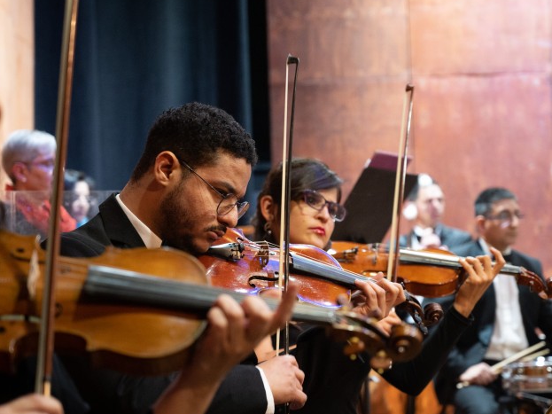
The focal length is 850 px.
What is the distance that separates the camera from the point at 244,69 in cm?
581

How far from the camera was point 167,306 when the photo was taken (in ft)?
3.96

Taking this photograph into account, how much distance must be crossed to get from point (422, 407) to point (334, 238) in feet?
4.11

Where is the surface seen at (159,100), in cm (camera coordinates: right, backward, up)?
(-78, -573, 71)

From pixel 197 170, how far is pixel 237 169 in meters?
0.11

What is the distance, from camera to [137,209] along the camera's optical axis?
6.59 ft

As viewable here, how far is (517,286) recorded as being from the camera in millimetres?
4558

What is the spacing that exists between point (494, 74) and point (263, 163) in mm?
1807

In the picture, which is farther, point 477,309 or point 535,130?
point 535,130

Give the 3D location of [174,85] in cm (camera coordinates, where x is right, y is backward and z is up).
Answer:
(-68, -574, 81)

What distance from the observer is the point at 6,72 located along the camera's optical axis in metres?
4.63

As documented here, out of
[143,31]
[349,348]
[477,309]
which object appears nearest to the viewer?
[349,348]

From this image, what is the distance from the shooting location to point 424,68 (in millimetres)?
6170

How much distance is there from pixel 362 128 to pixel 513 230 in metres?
1.71

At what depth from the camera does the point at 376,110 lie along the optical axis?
612 cm

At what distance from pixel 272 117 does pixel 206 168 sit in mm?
4093

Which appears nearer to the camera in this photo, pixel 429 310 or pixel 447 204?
pixel 429 310

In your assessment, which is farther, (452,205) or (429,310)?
(452,205)

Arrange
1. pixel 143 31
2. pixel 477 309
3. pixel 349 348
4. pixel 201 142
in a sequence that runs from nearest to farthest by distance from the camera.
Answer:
pixel 349 348
pixel 201 142
pixel 477 309
pixel 143 31

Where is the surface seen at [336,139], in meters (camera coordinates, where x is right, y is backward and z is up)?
(0.43, -6.10, 0.48)

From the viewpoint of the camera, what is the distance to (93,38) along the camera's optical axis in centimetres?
562

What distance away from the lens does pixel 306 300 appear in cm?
214

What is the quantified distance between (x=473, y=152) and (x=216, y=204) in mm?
4428
